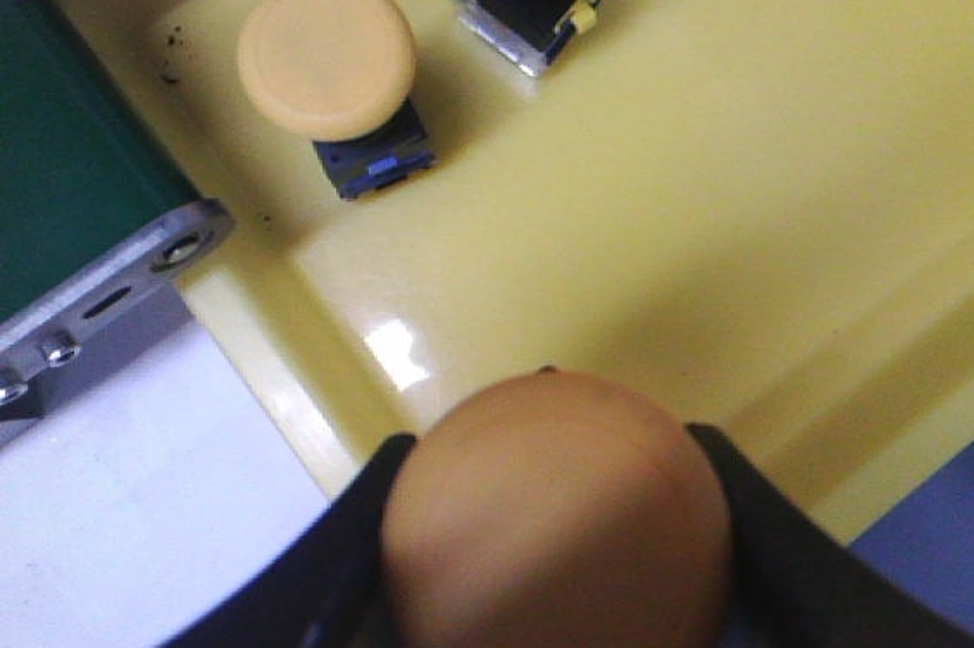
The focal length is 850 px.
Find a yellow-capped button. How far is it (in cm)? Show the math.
Pixel: (328, 59)
Opposite edges: (248, 16), (407, 96)
Apparent size = √((407 - 248)² + (96 - 16)²) = 178 px
Real size ≈ 3.7 cm
Distance from the camera = focal length · real size / apparent size = 850 · 3.7 / 178 = 17.7 cm
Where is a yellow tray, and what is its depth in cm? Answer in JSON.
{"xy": [790, 202], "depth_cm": 26.7}
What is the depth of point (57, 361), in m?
0.194
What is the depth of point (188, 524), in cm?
24.3
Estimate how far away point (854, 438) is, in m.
0.241
